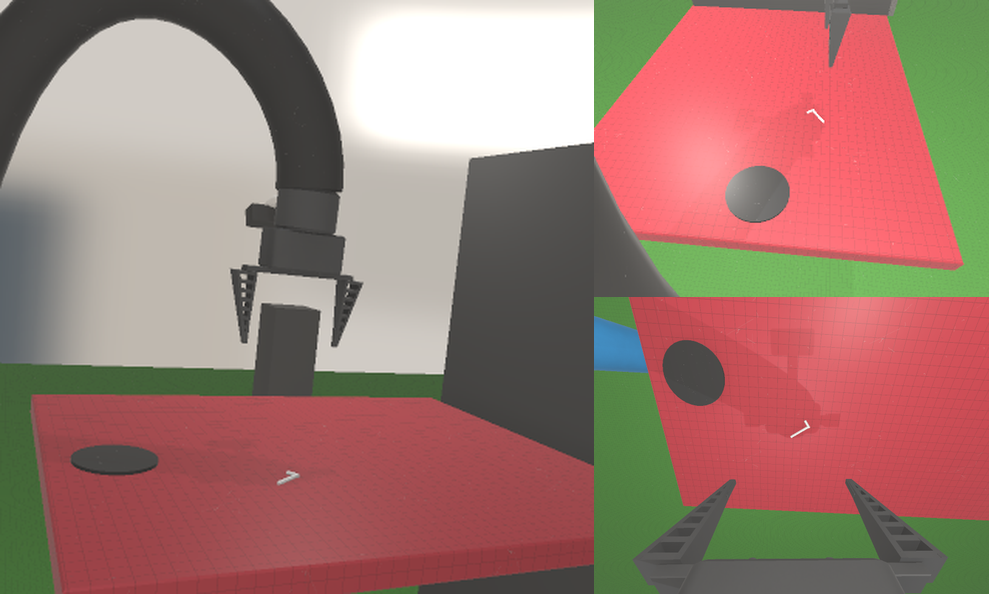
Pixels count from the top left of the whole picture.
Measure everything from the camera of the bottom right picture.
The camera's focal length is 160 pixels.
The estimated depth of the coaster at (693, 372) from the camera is 0.26 metres.
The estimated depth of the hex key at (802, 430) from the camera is 0.29 metres.
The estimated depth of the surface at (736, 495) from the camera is 0.35 metres.
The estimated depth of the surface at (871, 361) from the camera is 0.25 metres.
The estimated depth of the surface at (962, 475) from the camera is 0.33 metres.
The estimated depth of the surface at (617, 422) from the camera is 1.07 metres.
